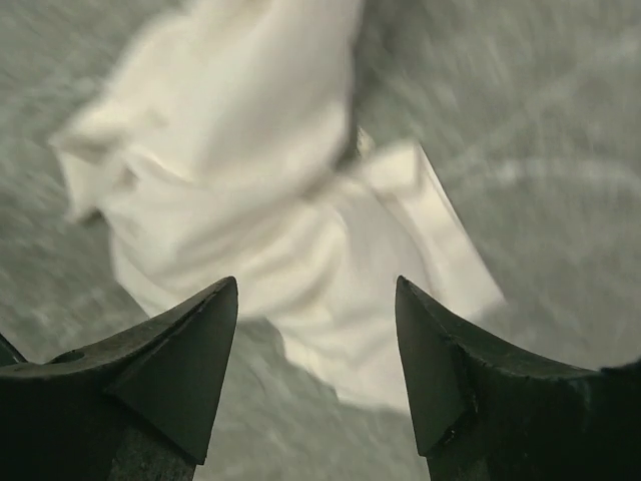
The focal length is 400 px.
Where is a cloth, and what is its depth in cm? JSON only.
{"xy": [210, 142], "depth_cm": 26.2}
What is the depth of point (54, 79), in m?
0.374
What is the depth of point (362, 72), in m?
0.318
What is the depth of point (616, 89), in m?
0.283
